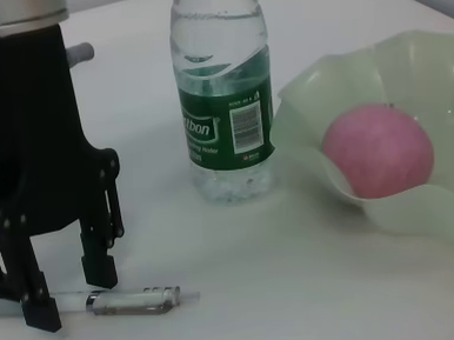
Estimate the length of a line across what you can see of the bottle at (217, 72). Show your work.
Real size ≈ 5.8 cm
Opposite edges: (175, 76), (270, 68)
Apparent size = √((270 - 175)² + (76 - 68)²) = 95 px
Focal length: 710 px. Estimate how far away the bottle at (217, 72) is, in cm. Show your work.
Distance from the camera = focal length · real size / apparent size = 710 · 5.8 / 95 = 43.3 cm
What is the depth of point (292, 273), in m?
0.41
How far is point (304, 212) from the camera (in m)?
0.46
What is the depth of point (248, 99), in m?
0.43
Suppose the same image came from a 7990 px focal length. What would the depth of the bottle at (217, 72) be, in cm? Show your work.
Distance from the camera = focal length · real size / apparent size = 7990 · 5.8 / 95 = 487.8 cm
